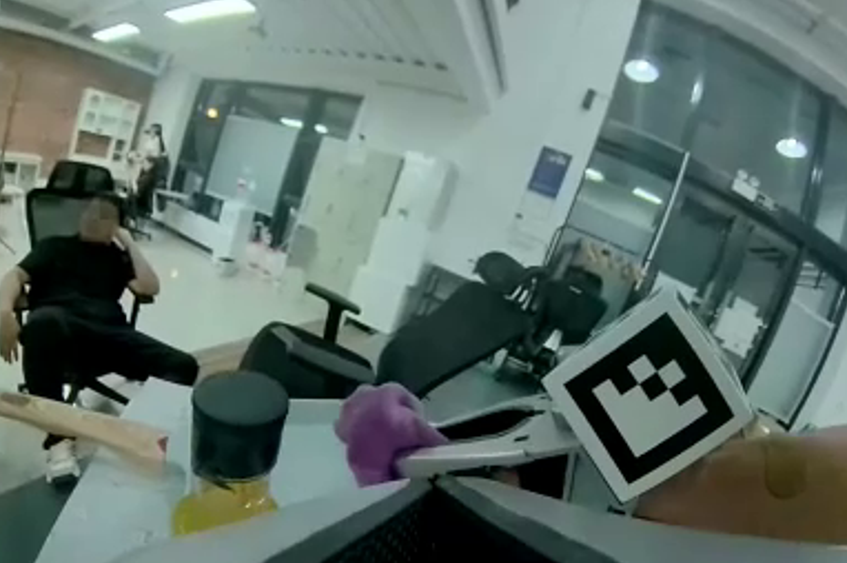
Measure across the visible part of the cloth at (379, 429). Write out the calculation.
Physical span ~ 5.5 cm
Endpoints: (353, 393), (401, 460)
Span in pixels = sqrt((401 - 353)**2 + (460 - 393)**2) = 82 px
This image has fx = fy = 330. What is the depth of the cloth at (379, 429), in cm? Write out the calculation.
Distance = focal length * physical span / span in pixels = 330 * 5.5 / 82 = 22.1 cm
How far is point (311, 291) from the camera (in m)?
1.282
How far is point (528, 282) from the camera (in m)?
1.171
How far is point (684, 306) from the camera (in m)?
0.112
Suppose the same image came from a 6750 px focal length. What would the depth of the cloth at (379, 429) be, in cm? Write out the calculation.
Distance = focal length * physical span / span in pixels = 6750 * 5.5 / 82 = 452.7 cm
